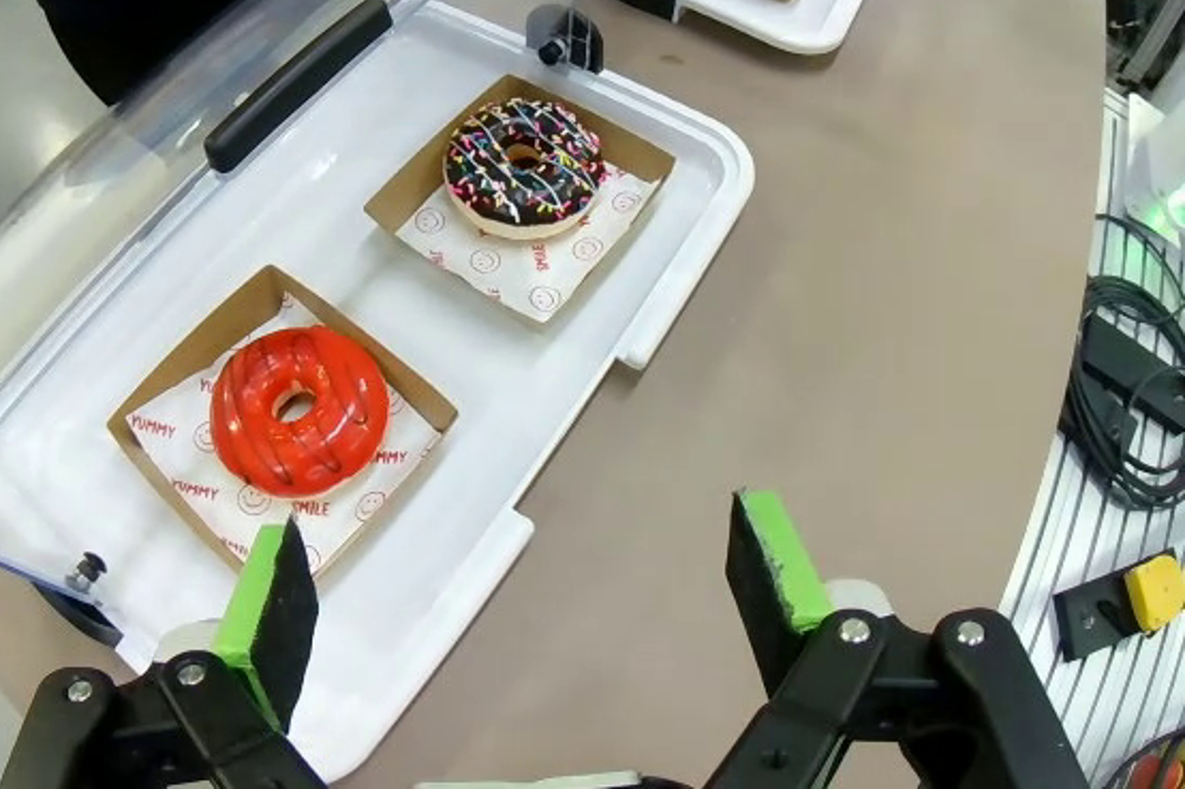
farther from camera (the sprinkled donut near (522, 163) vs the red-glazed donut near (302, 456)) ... The sprinkled donut
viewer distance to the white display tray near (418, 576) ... 36.0 centimeters
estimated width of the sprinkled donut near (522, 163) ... 9.1 centimeters
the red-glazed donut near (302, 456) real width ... 9.2 centimeters
